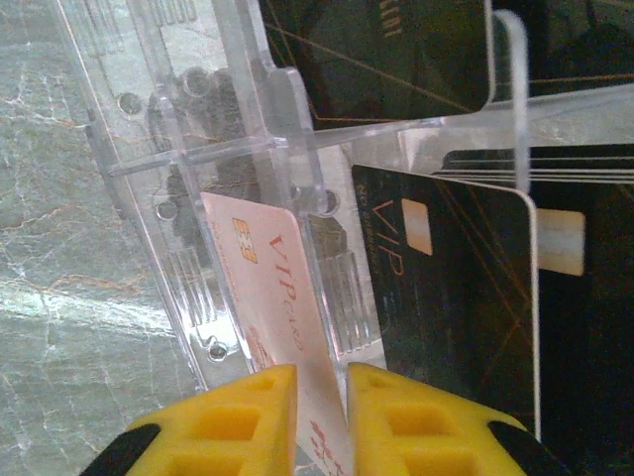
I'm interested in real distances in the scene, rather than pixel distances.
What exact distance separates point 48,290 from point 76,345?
0.024 meters

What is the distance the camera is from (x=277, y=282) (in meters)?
0.087

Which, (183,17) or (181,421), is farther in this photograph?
(183,17)

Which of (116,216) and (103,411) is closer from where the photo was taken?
(116,216)

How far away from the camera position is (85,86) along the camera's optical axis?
0.401 ft

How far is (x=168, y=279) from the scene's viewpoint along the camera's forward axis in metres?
0.146

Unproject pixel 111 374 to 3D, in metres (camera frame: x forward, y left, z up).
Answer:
(0.153, 0.083, -0.055)

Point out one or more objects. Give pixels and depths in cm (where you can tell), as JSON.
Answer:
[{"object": "clear acrylic stand", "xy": [213, 119]}, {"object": "black card", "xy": [446, 307]}, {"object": "pinkish-white credit card", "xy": [272, 277], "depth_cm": 8.8}]

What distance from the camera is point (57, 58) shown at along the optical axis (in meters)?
0.119

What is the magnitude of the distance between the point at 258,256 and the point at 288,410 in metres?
0.034

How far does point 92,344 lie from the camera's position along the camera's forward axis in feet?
0.484

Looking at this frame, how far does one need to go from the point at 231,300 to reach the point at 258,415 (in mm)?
88

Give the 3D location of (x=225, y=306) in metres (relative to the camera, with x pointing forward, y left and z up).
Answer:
(0.154, 0.038, -0.029)

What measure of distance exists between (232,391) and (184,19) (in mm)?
112

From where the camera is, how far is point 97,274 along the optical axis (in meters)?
0.140

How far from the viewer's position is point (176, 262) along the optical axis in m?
0.145

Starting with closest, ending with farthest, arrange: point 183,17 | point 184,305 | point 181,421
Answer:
point 181,421 → point 183,17 → point 184,305

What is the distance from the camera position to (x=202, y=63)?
0.127 metres
